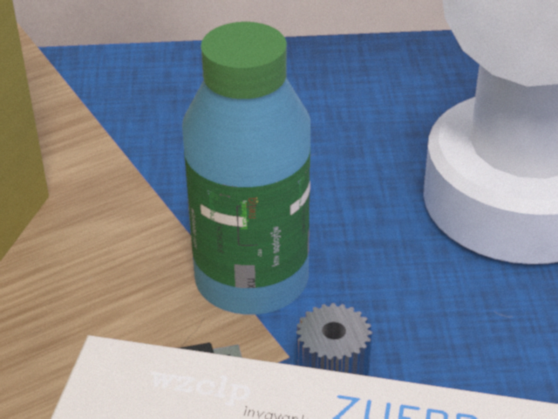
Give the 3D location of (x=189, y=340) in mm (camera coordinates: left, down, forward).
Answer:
(35, 51, 440)

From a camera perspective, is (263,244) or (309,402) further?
(263,244)

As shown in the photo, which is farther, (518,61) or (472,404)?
(518,61)

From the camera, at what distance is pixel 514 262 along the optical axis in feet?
1.530

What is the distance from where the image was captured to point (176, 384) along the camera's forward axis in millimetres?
349

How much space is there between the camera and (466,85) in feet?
1.870

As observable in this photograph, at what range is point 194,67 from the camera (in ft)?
1.916

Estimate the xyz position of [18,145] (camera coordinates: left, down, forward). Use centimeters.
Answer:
(10.9, -2.7, 46.9)

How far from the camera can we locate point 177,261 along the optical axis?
474 millimetres

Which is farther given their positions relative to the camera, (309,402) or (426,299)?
(426,299)

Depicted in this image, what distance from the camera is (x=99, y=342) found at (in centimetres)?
36.2

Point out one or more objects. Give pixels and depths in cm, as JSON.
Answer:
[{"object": "bottle", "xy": [248, 173], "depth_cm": 40.2}]

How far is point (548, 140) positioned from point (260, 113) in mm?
124

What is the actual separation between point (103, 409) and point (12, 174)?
0.522 feet

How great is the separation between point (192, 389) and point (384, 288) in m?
0.136

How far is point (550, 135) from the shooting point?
444 millimetres

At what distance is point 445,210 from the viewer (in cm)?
47.3

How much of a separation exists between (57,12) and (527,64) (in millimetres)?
519
